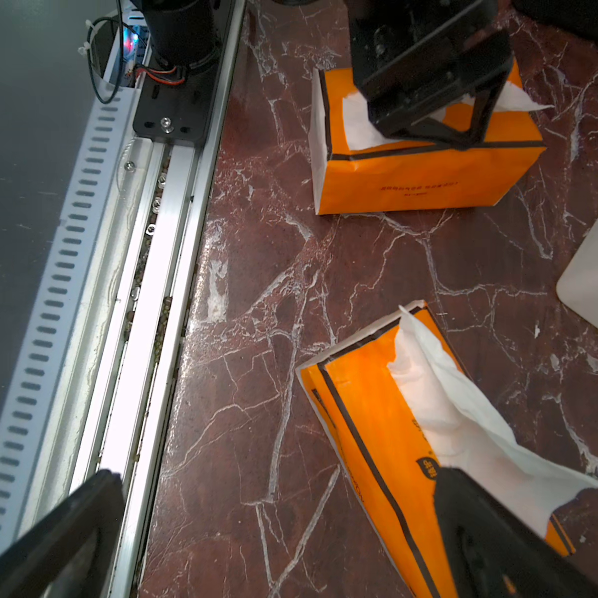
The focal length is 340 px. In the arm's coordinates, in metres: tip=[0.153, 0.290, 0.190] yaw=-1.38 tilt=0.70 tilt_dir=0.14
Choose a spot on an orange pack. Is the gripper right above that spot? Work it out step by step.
Orange pack: pixel (371, 426)
Spot straight below the gripper: (268, 418)
Offset right in the picture ≈ 0.060 m
Offset up in the picture ≈ 0.003 m
Picture right, in the arm's axes = (cos(yaw), sin(yaw)) = (cos(-1.38), sin(-1.38)) = (0.190, -0.982)
Picture up, in the arm's axes = (-sin(yaw), cos(yaw)) = (0.982, 0.190)
Move = offset right × picture right + offset up × picture up = 0.060 × (0.190, -0.982) + 0.003 × (0.982, 0.190) = (0.014, -0.058) m
Goal = tip + move = (0.153, 0.290) + (0.014, -0.058) = (0.167, 0.232) m
Distance to move = √(0.014² + (-0.058)²) = 0.060 m
Lined up (within 0.02 m)? 0.060 ≥ 0.02, so no
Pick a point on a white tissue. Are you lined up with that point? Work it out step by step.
White tissue: pixel (470, 437)
Spot straight below the gripper: (268, 418)
Offset right in the picture ≈ 0.109 m
Offset up in the picture ≈ 0.000 m
Picture right, in the arm's axes = (cos(yaw), sin(yaw)) = (cos(-1.38), sin(-1.38)) = (0.190, -0.982)
Picture up, in the arm's axes = (-sin(yaw), cos(yaw)) = (0.982, 0.190)
Move = offset right × picture right + offset up × picture up = 0.109 × (0.190, -0.982) + 0.000 × (0.982, 0.190) = (0.021, -0.107) m
Goal = tip + move = (0.153, 0.290) + (0.021, -0.107) = (0.174, 0.183) m
Distance to move = √(0.021² + (-0.107)²) = 0.109 m
Lined up (within 0.02 m)? 0.109 ≥ 0.02, so no
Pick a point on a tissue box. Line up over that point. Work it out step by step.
Tissue box: pixel (404, 175)
Spot straight below the gripper: (268, 418)
Offset right in the picture ≈ 0.102 m
Offset up in the picture ≈ 0.170 m
Picture right, in the arm's axes = (cos(yaw), sin(yaw)) = (cos(-1.38), sin(-1.38)) = (0.190, -0.982)
Picture up, in the arm's axes = (-sin(yaw), cos(yaw)) = (0.982, 0.190)
Move = offset right × picture right + offset up × picture up = 0.102 × (0.190, -0.982) + 0.170 × (0.982, 0.190) = (0.186, -0.068) m
Goal = tip + move = (0.153, 0.290) + (0.186, -0.068) = (0.339, 0.222) m
Distance to move = √(0.186² + (-0.068)²) = 0.198 m
Already lined up (within 0.02 m)? 0.198 ≥ 0.02, so no
